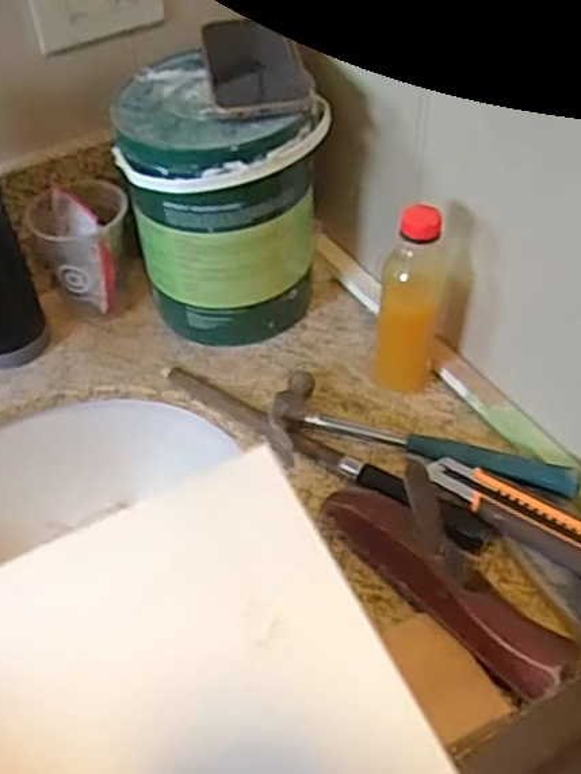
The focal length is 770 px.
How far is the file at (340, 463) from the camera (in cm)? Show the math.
Edge pixels: (173, 366), (489, 541)
Real span ≈ 30.4 cm
Span in the image = sqrt((489 - 173)^2 + (541 - 366)^2) = 361 px
Depth = focal length * real span / span in the image = 770 * 30.4 / 361 = 64.8 cm
